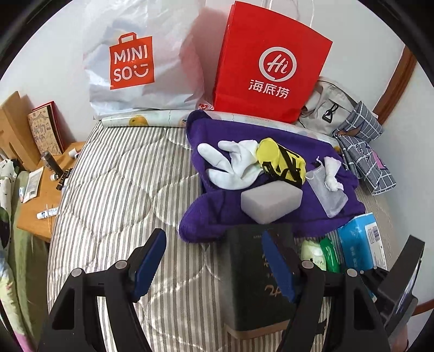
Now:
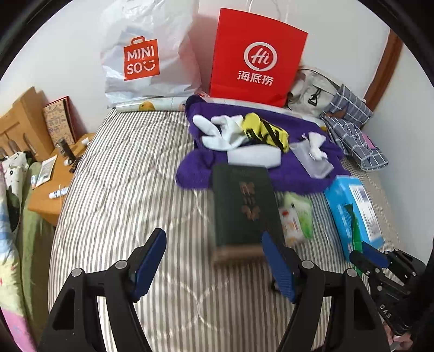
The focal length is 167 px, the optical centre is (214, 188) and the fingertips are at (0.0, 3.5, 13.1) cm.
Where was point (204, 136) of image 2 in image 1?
[212, 170]
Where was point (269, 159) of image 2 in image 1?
[289, 205]
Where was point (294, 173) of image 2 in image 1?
[312, 214]
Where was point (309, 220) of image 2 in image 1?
[324, 267]
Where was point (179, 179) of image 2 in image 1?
[184, 233]
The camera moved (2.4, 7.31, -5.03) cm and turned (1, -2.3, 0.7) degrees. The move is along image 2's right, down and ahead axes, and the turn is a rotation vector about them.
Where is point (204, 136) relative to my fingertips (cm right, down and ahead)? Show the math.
Match in image 1: (212, 170)
Lens distortion: small
With the camera's turn undone = (212, 170) rotated by (-1, 2.3, -0.7) degrees = (219, 173)
Disparity in y = 173 - 136 = 37 px
Pixels from centre = 173 - 188 = -15 px
Depth = (focal length * move down - pixels from centre * move ahead) / disparity = (167 * 7.31 - (-15) * (-5.03)) / 37 = (1220.77 - 75.45) / 37 = 1145.32 / 37 = 31.0 cm
Right of the camera ≈ -1.9 cm
Down from the camera ≈ -10.0 cm
Offset = (right, down, depth) - fingertips = (-1.9, -10.0, 31.0) - (0.0, 3.5, 13.1) = (-1.9, -13.5, 17.9) cm
Is that point where the fingertips would close? no
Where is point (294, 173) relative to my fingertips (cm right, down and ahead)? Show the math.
Match in image 1: (312, 214)
Lens distortion: too large to triangulate
Depth by eye ≈ 30.1 cm
Right of the camera ≈ 15.8 cm
Down from the camera ≈ -2.8 cm
Offset = (right, down, depth) - fingertips = (15.8, -2.8, 30.1) - (0.0, 3.5, 13.1) = (15.8, -6.3, 17.0) cm
Is that point where the fingertips would close? no
